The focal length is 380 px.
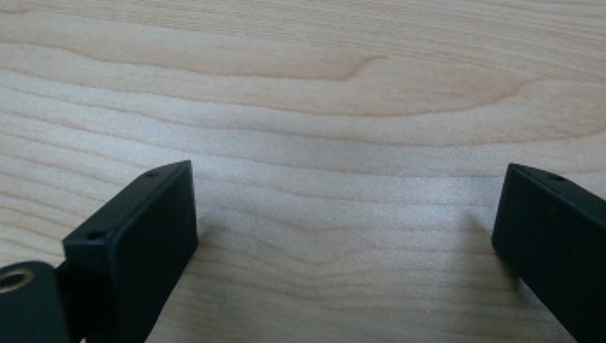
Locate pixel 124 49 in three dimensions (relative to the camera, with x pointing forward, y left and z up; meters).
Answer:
(0.132, 0.063, 0.043)

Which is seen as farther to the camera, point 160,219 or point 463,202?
point 463,202

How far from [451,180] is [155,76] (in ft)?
0.330

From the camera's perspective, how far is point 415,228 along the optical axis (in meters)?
0.101

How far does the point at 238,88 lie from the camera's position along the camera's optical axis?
123 millimetres

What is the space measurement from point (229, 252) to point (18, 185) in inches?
2.63

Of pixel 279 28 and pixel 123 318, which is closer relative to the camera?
pixel 123 318

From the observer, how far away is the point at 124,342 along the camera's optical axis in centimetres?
6.2

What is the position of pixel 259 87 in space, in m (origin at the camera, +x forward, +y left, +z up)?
(0.123, 0.014, 0.028)

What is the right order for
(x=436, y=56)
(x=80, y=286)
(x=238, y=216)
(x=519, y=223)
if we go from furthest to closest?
(x=436, y=56) > (x=238, y=216) > (x=519, y=223) > (x=80, y=286)

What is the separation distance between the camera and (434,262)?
0.318 feet

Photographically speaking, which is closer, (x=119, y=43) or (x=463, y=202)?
(x=463, y=202)

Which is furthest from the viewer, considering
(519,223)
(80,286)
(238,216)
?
(238,216)

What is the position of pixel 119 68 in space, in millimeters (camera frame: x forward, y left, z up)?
(128, 63, 36)

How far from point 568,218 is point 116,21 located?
152 millimetres

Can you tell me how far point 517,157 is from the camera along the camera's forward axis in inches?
4.32

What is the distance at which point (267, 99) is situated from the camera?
0.121 metres

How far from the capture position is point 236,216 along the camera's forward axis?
104 millimetres

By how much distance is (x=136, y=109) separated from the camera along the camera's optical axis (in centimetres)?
12.0

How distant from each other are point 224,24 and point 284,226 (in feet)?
0.264

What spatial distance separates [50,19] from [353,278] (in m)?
0.144

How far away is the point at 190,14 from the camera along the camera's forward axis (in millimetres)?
140

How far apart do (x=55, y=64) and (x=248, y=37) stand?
0.067 meters
